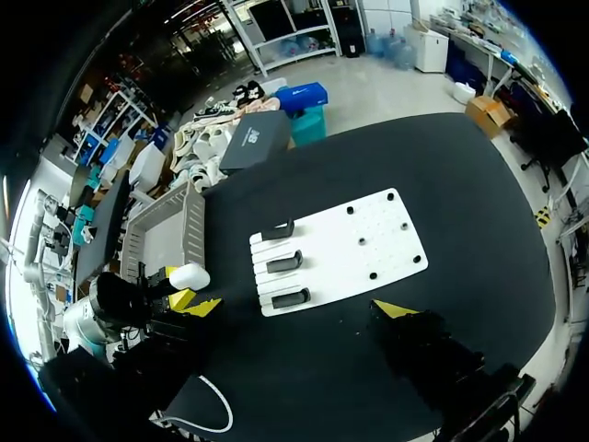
**Which is closer to the camera if you compare the spot at (347, 80) and the spot at (239, 143)?**
the spot at (239, 143)

**What's the camera depth reading for the spot at (353, 117)? Round it.**
1.4 metres

**Please identify which of the spot at (153, 173) and the spot at (412, 204) is nearest the camera.**
the spot at (412, 204)

